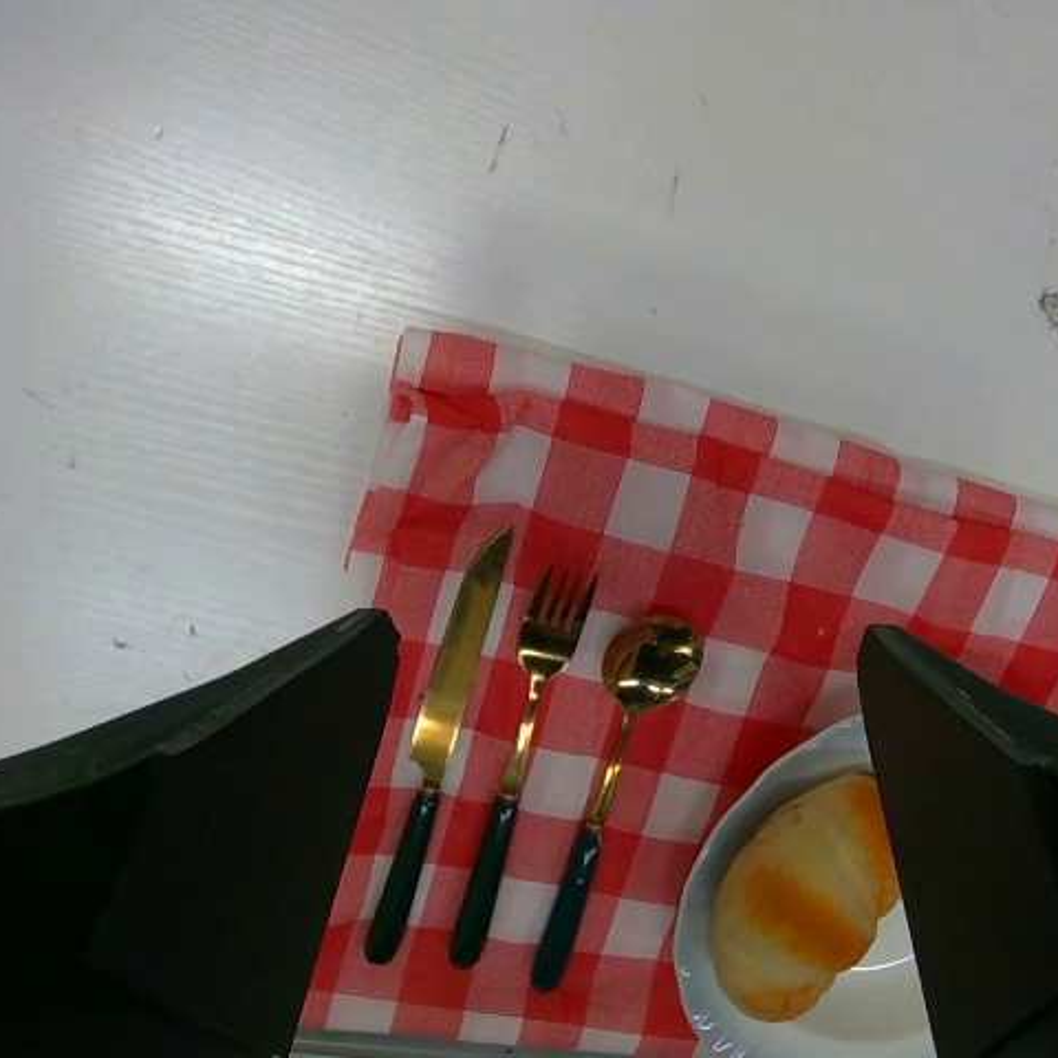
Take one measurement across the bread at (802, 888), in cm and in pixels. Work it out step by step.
True size ≈ 5.5 cm
Opposite edges: (753, 839), (865, 951)
Size in the image = √((865 - 753)² + (951 - 839)²) = 158 px
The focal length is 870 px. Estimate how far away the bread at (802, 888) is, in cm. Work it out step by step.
Distance from the camera = focal length · true size / size in the image = 870 · 5.5 / 158 = 30.3 cm
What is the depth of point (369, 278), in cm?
30.6
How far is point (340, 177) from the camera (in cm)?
29.6
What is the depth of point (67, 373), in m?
0.295
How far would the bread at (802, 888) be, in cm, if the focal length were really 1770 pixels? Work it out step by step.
Distance from the camera = focal length · true size / size in the image = 1770 · 5.5 / 158 = 61.6 cm
